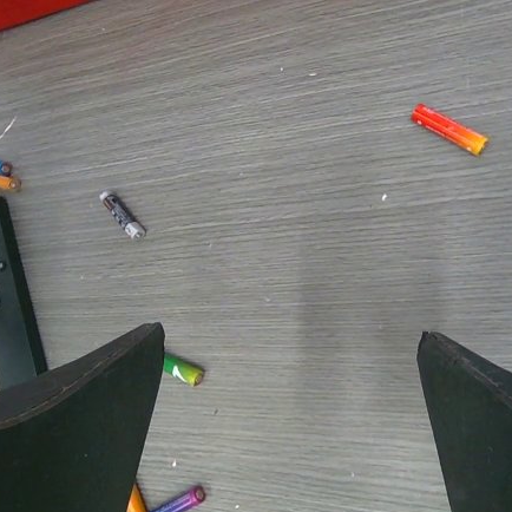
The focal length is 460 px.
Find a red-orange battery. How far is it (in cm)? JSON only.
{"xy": [426, 117], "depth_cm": 25.0}
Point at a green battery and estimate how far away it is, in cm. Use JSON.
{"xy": [176, 366], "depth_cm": 28.8}
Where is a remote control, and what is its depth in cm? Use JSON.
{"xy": [19, 360], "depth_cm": 32.7}
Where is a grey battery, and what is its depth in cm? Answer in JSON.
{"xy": [111, 201], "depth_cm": 31.5}
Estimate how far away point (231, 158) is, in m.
0.296
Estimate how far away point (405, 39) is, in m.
0.264
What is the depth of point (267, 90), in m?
0.291
